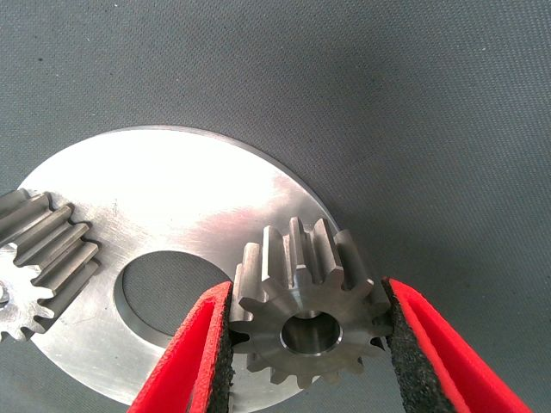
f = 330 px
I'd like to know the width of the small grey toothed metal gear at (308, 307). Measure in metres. 0.039 metres
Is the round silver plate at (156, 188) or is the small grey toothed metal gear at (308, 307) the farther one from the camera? The round silver plate
